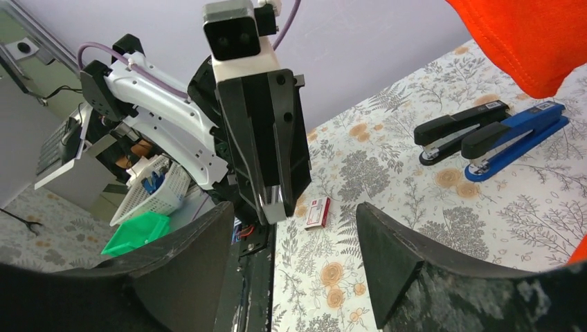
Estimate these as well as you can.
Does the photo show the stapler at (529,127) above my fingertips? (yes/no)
yes
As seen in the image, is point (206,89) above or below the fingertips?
above
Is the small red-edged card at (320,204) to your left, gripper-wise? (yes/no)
no
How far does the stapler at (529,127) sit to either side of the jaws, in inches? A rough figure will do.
right: 13in
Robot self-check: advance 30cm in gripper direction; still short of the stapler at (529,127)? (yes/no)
no
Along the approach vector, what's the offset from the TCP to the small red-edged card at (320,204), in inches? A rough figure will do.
9in
